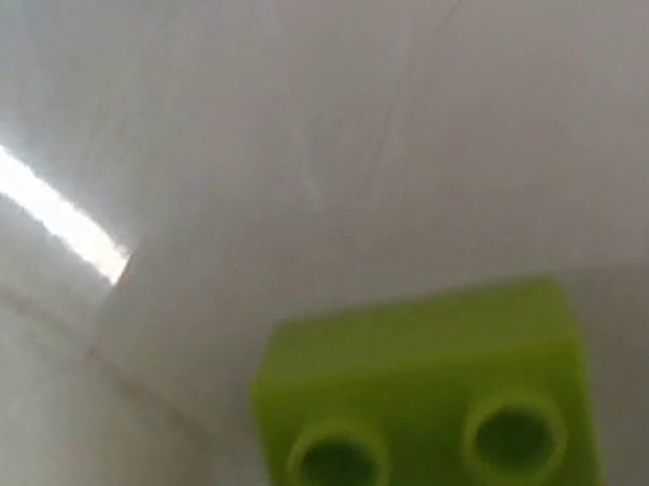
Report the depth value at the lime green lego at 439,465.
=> Roughly 7.9 cm.
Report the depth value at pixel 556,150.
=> Roughly 9.0 cm.
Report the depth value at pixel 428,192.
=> Roughly 9.2 cm.
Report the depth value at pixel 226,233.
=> Roughly 9.6 cm.
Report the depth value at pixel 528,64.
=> Roughly 8.8 cm.
